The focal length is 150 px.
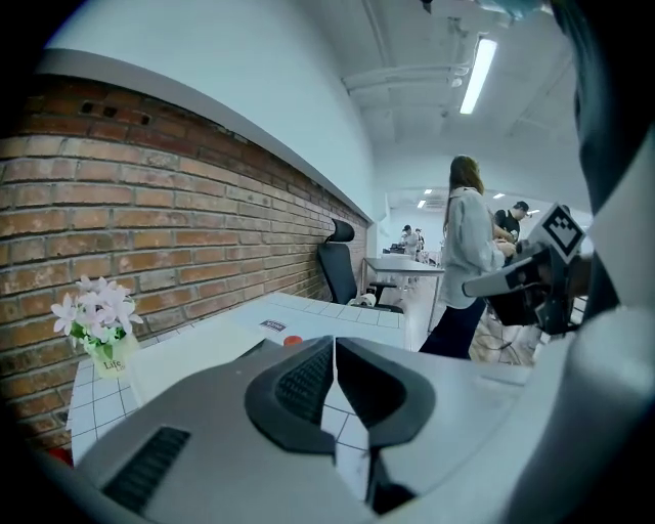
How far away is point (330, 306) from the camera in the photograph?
0.614 meters

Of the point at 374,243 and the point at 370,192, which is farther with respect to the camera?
the point at 374,243

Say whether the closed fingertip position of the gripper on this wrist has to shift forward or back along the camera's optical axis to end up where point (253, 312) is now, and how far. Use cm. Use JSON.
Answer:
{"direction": "forward", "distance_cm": 41.6}

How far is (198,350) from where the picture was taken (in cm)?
20.4

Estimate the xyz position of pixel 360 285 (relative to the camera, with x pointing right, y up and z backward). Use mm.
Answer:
(545, -408, -2592)

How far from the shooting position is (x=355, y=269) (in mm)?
2226

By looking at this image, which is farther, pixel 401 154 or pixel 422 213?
pixel 422 213

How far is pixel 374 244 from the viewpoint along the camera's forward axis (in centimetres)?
284.3

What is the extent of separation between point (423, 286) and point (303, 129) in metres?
4.073

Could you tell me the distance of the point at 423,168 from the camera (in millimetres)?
2370

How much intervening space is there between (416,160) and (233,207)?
3245 mm

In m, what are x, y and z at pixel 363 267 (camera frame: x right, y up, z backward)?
(0.611, -0.112, -2.659)

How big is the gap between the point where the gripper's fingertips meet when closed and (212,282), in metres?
0.558

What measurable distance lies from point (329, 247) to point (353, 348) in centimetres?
108.6

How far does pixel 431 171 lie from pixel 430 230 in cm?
229.8

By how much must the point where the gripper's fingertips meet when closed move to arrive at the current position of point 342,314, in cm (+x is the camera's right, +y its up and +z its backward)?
(4.1, -14.0, -43.0)

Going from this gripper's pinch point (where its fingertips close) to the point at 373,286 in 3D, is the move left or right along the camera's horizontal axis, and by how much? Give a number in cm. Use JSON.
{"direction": "right", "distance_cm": 40.3}

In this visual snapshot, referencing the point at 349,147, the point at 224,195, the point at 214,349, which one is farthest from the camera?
the point at 349,147

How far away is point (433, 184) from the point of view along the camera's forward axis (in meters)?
2.338

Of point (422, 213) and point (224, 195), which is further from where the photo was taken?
point (422, 213)

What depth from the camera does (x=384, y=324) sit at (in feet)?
1.514

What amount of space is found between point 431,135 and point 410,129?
1.523ft

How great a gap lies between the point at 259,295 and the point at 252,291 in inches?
1.88

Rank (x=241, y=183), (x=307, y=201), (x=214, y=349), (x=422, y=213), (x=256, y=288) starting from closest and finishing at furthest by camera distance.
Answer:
(x=214, y=349) < (x=241, y=183) < (x=256, y=288) < (x=307, y=201) < (x=422, y=213)

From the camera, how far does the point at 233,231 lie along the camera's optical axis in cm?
54.6

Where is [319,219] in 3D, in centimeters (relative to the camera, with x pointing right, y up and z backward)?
(-7.0, 32.5, -117.8)

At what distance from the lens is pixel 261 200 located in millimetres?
659
